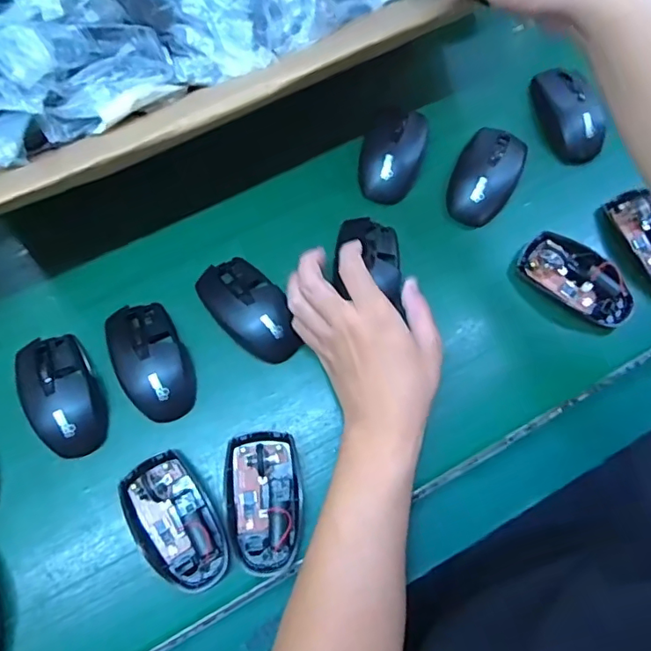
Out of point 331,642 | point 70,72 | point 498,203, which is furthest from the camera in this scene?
point 498,203

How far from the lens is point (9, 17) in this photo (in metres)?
0.363

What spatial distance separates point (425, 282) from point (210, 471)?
0.289 metres

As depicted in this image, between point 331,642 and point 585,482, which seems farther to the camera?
point 585,482

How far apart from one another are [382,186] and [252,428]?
249 mm

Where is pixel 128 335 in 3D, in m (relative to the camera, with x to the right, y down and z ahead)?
(-0.162, 0.008, 0.437)

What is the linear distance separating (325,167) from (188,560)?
1.285 ft

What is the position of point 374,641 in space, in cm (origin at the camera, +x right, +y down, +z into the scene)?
(3.2, 20.8, 35.0)

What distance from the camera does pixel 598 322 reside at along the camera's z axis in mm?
468

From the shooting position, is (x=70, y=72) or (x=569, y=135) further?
(x=569, y=135)

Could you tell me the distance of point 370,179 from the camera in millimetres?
495

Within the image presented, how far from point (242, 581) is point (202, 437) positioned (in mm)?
116

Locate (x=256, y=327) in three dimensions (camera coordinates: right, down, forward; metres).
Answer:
(-0.057, 0.002, 0.438)

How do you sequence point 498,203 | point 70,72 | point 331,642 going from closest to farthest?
1. point 331,642
2. point 70,72
3. point 498,203

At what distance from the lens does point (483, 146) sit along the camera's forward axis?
0.508 m

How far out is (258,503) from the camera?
41.7cm

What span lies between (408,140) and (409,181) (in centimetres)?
3.8

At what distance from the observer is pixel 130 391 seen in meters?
0.428

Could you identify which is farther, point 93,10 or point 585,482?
point 585,482

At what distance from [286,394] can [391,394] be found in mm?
104

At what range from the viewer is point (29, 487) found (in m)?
0.427

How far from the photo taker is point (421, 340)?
41.8 cm

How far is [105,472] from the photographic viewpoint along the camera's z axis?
0.428 meters
